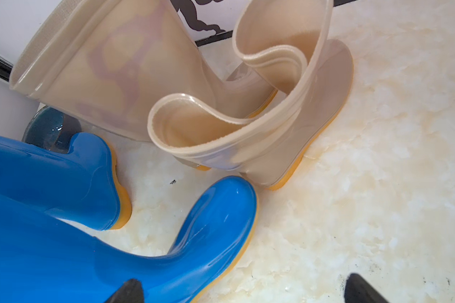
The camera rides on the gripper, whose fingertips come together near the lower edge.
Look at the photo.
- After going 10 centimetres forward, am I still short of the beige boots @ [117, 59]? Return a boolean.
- True
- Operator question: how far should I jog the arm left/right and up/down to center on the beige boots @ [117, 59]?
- 13.1 centimetres left and 5.9 centimetres up.
